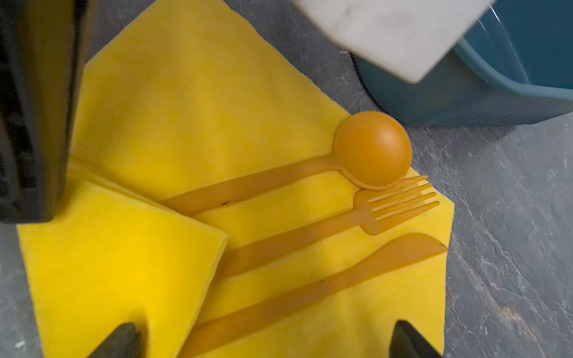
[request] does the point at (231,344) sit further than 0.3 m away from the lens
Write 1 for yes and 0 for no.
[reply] 0
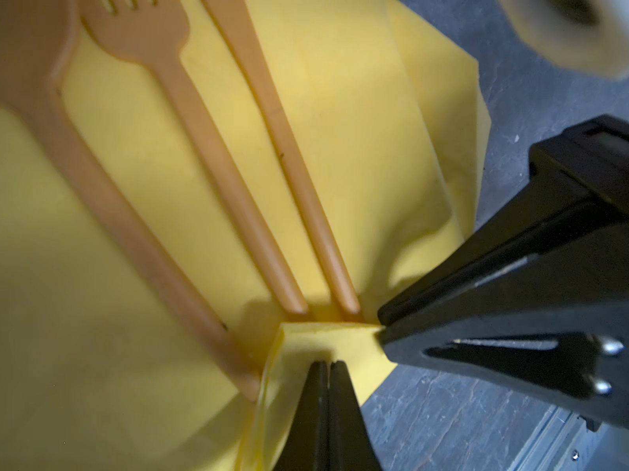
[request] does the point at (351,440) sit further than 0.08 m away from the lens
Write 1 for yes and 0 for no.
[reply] 0
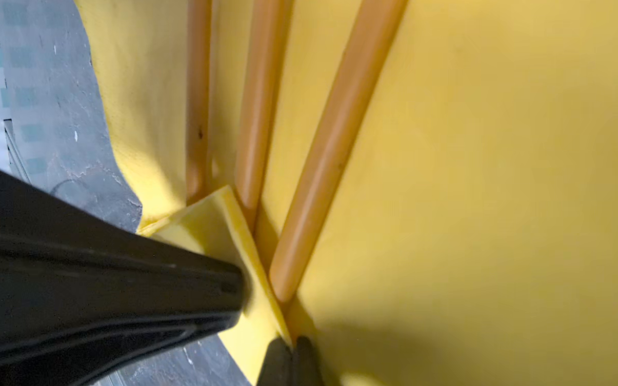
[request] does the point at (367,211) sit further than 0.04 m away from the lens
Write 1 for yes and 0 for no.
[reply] 1
